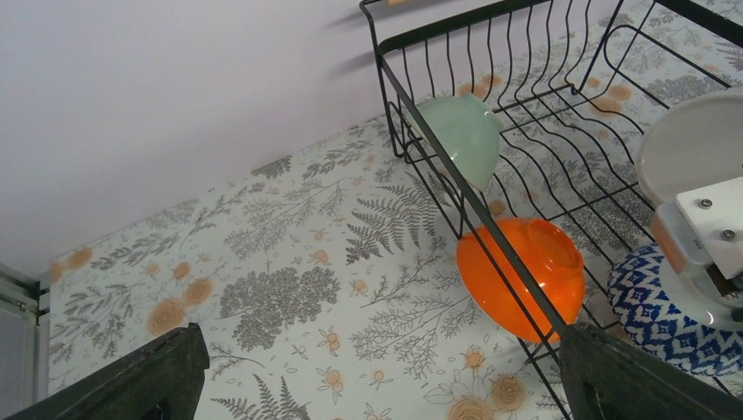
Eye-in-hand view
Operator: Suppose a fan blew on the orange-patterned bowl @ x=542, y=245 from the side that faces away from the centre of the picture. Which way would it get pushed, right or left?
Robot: Left
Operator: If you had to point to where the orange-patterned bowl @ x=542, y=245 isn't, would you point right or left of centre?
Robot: Left
